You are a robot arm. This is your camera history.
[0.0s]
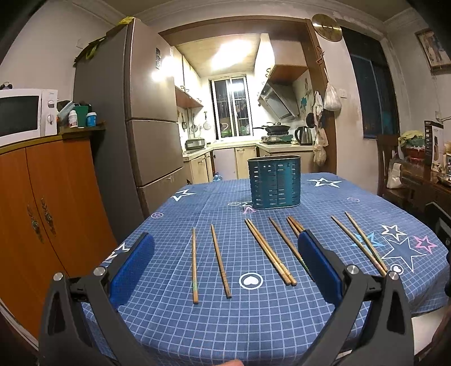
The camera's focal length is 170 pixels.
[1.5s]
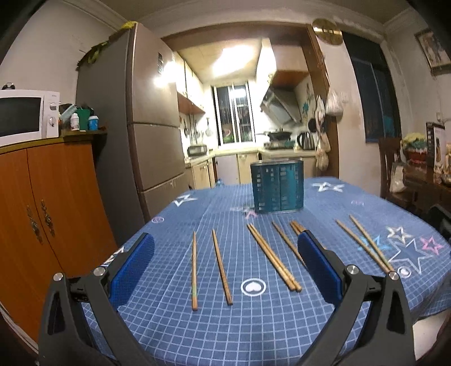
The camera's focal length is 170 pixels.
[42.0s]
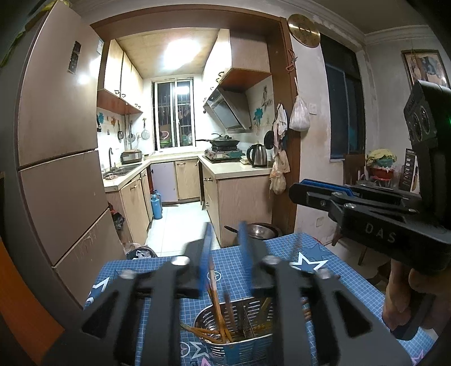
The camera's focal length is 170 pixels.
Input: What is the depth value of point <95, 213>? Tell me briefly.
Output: Point <95, 213> has a depth from the camera of 674 millimetres.
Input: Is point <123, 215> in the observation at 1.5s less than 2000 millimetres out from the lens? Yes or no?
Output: yes
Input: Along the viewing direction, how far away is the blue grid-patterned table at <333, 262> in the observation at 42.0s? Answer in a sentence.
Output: From the lens, the blue grid-patterned table at <333, 262> in the observation at 42.0s is about 428 millimetres away.
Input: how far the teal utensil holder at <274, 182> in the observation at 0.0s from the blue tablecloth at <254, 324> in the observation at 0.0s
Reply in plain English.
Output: Straight-line distance, the teal utensil holder at <274, 182> in the observation at 0.0s to the blue tablecloth at <254, 324> in the observation at 0.0s: 360 millimetres.
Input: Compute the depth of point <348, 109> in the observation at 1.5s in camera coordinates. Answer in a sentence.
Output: Relative to the camera, point <348, 109> in the observation at 1.5s sits at a depth of 1159 millimetres.
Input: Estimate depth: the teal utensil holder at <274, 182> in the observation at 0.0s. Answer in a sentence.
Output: The image puts the teal utensil holder at <274, 182> in the observation at 0.0s at a depth of 457 millimetres.
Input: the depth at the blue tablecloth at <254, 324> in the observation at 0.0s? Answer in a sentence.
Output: The distance between the lens and the blue tablecloth at <254, 324> in the observation at 0.0s is 156 millimetres.
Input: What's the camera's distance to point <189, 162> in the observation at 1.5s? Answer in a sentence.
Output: The range from the camera to point <189, 162> in the observation at 1.5s is 1744 millimetres.
